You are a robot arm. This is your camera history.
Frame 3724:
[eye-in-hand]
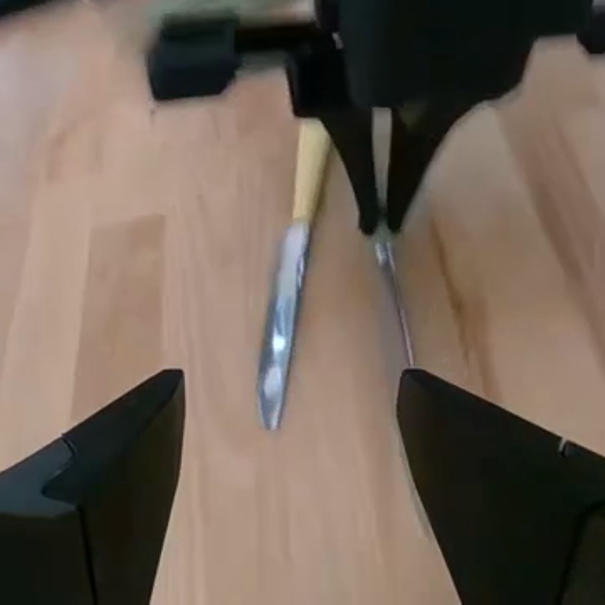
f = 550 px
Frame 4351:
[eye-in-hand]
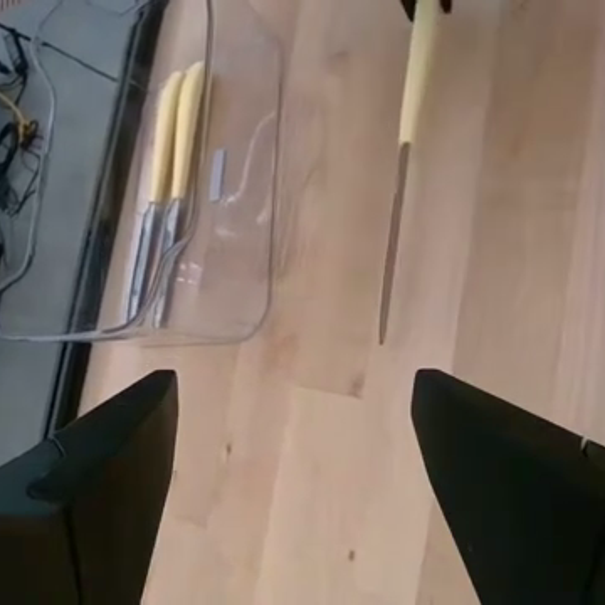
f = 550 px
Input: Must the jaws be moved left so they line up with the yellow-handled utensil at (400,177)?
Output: no
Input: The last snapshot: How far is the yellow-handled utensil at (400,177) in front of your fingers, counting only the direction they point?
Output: That'd be 226 mm.
